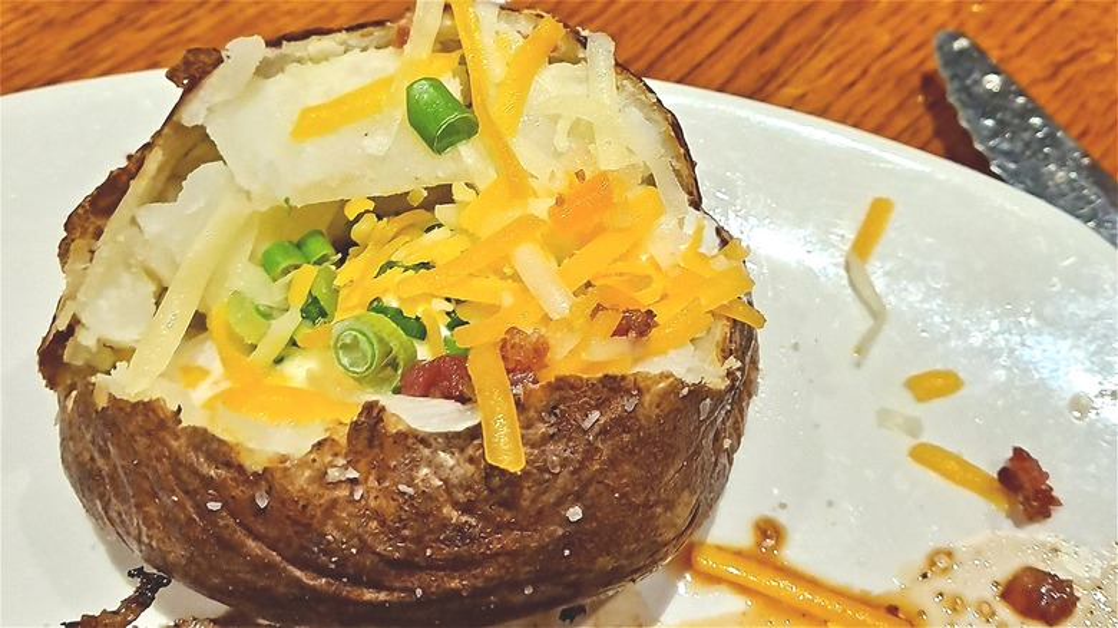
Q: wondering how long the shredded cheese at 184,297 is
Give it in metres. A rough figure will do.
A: 0.03 m
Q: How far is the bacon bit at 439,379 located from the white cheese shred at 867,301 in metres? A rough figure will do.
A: 0.09 m
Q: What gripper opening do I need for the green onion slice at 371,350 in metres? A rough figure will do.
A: 0.01 m
